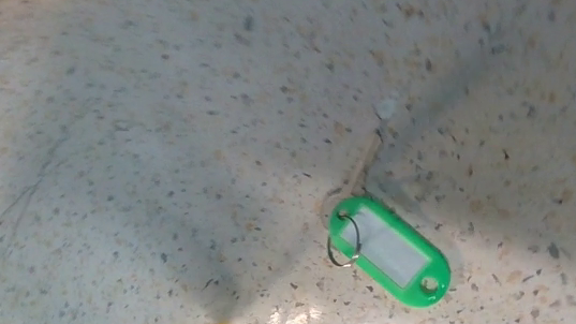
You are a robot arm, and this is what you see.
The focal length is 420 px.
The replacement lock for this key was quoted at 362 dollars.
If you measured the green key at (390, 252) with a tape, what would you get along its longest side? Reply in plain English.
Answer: It's about 47 mm long.
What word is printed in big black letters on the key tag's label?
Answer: There are no big black letters on the label, which looks blank.
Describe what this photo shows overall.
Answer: A key with a plastic tag attached by a metal ring lies on a pale, speckled surface. Soft shadows fall across the surface, and there is a bright reflection near the bottom edge. The rest of the surface is mostly clear.
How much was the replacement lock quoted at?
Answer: The replacement lock was quoted at 362 dollars.
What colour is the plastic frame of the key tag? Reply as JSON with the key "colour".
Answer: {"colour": "green"}
